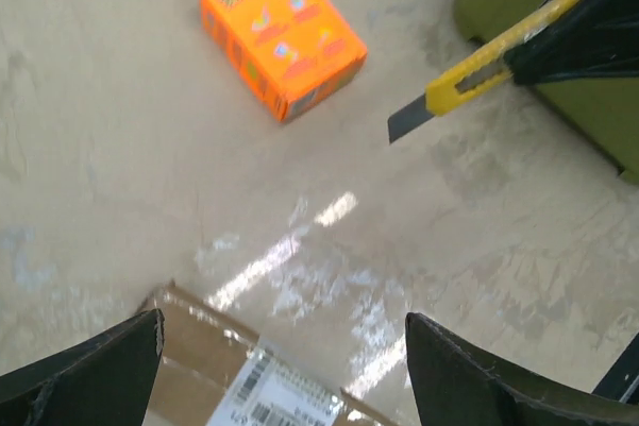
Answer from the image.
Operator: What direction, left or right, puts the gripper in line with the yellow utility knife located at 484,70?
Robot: right
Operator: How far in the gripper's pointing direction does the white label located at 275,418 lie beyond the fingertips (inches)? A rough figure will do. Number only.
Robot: 1
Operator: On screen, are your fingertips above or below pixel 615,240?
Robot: Below
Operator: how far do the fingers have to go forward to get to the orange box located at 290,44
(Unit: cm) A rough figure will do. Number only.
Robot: 32
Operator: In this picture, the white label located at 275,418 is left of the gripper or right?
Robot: left
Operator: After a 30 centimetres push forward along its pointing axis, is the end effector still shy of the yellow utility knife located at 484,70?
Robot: No
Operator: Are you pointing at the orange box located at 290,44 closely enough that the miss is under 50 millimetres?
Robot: Yes
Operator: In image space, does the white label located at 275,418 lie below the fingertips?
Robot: Yes
